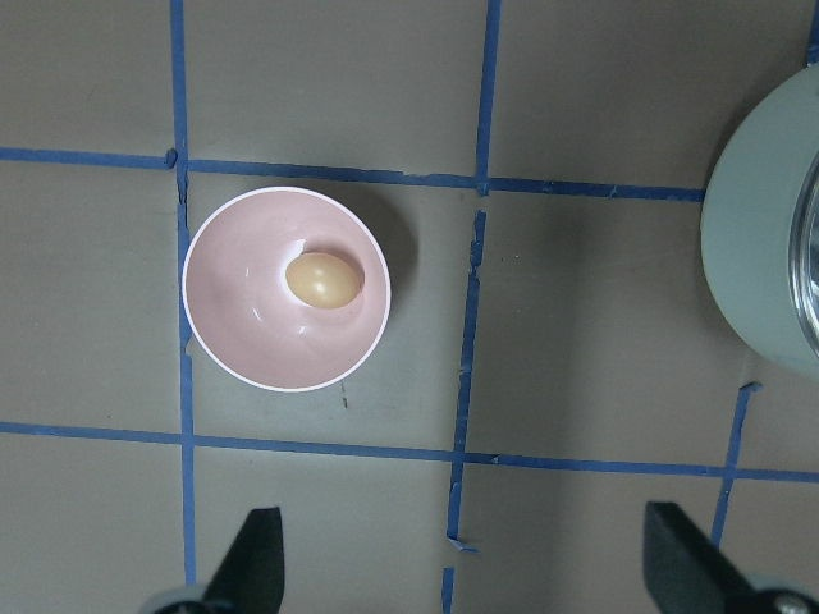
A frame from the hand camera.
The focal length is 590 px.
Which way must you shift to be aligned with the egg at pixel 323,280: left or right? Left.
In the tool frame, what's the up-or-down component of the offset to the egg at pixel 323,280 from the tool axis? 4.6 centimetres up.
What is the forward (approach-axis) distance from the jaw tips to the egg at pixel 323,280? Approx. 29.8 centimetres.
